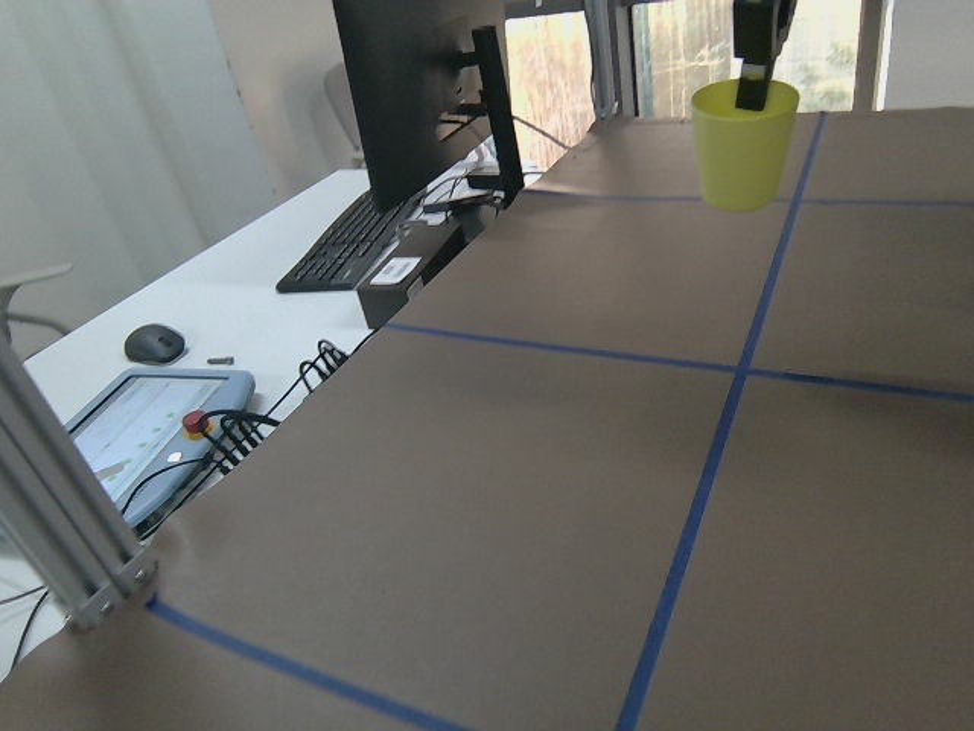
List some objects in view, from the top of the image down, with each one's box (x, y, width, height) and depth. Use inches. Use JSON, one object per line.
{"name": "black computer monitor", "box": [333, 0, 191, 209], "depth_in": 33.1}
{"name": "black keyboard", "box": [277, 190, 145, 102], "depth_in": 41.6}
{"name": "black box", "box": [356, 222, 110, 107], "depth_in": 34.9}
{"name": "black computer mouse", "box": [123, 323, 63, 43], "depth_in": 35.5}

